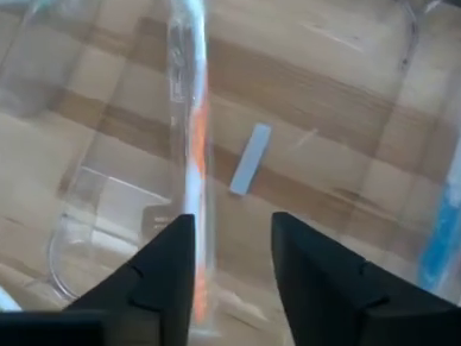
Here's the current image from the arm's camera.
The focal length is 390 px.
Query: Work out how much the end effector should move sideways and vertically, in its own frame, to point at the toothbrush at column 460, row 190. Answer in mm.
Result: Shift 121 mm right and 28 mm down.
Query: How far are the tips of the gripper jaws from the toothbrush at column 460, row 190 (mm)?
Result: That's about 148 mm.
